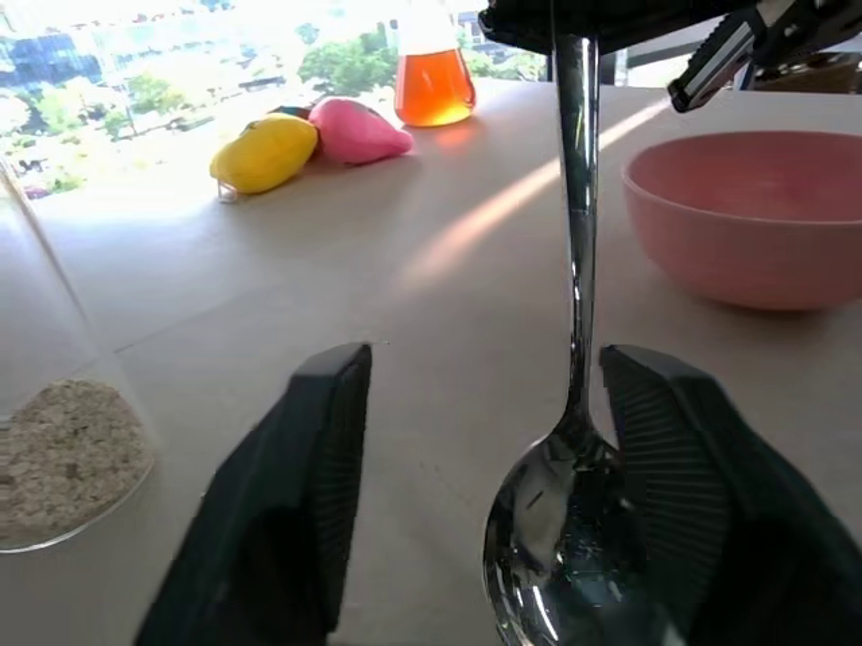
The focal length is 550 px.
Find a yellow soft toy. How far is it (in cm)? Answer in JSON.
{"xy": [271, 151], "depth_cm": 46.6}
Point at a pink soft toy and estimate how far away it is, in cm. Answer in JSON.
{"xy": [357, 135], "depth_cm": 49.4}
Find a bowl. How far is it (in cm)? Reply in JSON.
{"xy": [717, 229], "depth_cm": 20.5}
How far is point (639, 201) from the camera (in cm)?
23.3
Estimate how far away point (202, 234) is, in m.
0.40
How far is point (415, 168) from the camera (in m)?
0.47
